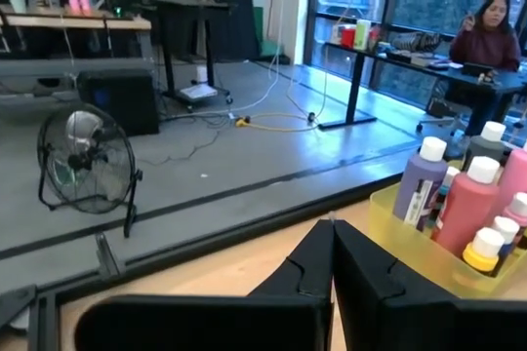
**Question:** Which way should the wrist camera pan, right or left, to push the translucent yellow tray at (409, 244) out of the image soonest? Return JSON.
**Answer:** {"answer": "left"}

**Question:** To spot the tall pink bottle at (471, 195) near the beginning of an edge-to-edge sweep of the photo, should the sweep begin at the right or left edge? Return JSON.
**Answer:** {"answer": "right"}

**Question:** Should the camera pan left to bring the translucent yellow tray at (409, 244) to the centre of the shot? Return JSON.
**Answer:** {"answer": "no"}

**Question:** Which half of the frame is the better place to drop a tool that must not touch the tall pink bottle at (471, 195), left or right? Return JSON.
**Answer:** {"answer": "left"}

